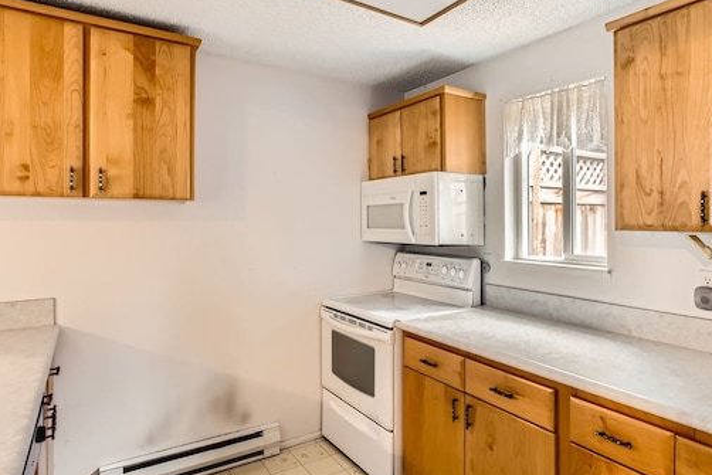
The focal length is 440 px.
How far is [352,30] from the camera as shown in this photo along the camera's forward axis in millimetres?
2183

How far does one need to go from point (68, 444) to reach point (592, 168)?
296 cm

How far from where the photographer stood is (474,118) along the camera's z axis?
8.49 feet

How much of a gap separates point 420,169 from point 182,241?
56.0 inches

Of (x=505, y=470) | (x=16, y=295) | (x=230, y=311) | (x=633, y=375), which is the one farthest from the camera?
(x=230, y=311)

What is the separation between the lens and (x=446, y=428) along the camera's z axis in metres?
2.04

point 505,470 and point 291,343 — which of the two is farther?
point 291,343

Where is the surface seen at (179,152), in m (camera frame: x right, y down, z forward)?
(-0.86, -0.42, 2.22)

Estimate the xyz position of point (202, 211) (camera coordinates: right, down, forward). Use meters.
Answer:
(-0.87, -0.15, 2.59)

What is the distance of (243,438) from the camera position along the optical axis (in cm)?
270

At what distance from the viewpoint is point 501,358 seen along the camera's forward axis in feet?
5.66

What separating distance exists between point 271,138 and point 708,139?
2.20m

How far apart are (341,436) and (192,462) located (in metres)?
0.84

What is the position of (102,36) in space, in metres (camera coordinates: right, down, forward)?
(-1.12, -0.90, 2.04)

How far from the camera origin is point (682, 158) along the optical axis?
4.70 feet

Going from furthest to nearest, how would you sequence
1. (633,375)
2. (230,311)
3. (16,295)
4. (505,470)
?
(230,311) → (16,295) → (505,470) → (633,375)

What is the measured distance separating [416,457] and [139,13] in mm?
2495

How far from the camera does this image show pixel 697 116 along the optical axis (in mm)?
1392

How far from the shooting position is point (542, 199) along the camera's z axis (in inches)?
95.5

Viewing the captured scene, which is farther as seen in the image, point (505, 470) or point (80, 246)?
point (80, 246)

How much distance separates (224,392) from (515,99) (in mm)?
2383

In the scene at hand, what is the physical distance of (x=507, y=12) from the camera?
1945 mm

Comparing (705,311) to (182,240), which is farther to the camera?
(182,240)
